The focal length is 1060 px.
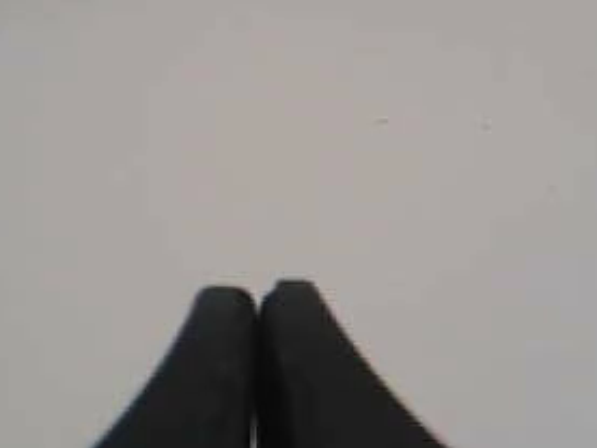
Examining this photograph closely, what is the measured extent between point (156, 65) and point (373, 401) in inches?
16.38

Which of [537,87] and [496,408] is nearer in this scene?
[496,408]

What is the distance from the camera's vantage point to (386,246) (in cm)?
39.7

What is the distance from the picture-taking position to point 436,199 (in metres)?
0.416

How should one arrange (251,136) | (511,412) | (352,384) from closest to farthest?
(352,384) → (511,412) → (251,136)

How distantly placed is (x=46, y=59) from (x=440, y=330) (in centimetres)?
24.7

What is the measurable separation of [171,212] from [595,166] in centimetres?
16.9

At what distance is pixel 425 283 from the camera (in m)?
0.382

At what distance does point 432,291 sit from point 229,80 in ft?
0.524

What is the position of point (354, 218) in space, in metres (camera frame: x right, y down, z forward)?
(0.021, -0.002, 0.409)

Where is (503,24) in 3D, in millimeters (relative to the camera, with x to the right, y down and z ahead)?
(99, -97, 512)

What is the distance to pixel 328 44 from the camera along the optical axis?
506 mm

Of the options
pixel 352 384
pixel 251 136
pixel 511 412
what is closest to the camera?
pixel 352 384

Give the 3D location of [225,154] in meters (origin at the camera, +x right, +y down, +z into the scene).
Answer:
(-0.031, -0.029, 0.443)

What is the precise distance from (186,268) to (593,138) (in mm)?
178

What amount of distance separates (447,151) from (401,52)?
0.258 feet

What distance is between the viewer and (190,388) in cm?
10.1

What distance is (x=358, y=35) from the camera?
0.510 metres

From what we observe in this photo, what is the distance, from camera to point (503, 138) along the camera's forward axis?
1.459 ft

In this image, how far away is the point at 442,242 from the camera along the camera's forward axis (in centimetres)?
39.7

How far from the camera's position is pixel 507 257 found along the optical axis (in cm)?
39.1

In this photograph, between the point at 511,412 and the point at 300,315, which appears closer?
the point at 300,315

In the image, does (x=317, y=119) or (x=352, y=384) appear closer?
(x=352, y=384)
